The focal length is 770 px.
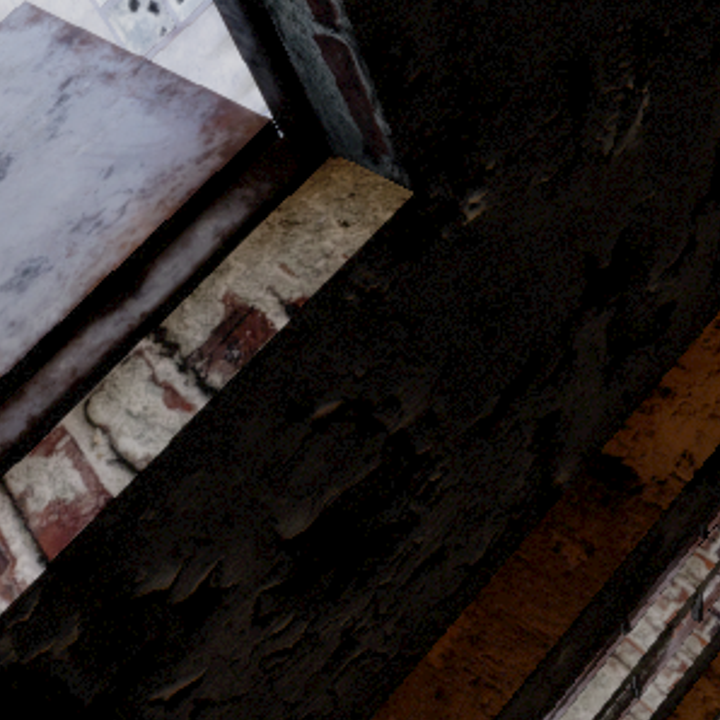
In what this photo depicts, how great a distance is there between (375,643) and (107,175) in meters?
1.44

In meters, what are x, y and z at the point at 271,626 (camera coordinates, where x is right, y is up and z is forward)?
(-0.21, -0.57, 1.75)

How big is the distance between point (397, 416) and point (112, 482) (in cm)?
66

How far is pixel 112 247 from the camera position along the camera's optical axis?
1.36 m

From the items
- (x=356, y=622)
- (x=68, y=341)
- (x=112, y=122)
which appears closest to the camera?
(x=68, y=341)

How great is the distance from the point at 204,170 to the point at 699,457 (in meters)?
1.88

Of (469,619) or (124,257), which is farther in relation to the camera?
(469,619)

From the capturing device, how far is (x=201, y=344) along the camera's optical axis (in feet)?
4.18

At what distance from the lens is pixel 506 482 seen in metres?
2.27

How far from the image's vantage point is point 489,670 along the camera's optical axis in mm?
2473

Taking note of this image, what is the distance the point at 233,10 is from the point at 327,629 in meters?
1.43

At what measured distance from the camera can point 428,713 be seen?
2458mm

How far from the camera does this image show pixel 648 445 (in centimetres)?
267

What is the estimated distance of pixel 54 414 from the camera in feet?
4.13

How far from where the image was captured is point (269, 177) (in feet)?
4.54

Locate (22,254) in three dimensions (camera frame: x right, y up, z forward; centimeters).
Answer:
(-67, 21, 142)

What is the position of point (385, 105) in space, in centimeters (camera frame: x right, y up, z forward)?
(3, 39, 114)

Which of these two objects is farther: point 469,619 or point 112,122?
point 469,619

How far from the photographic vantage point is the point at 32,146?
1.61m

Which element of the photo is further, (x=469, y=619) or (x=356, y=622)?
(x=469, y=619)

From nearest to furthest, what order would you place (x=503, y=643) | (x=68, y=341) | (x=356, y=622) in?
(x=68, y=341)
(x=356, y=622)
(x=503, y=643)

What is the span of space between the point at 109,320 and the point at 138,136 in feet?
1.42

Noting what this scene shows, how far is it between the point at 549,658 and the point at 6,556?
1.79 m
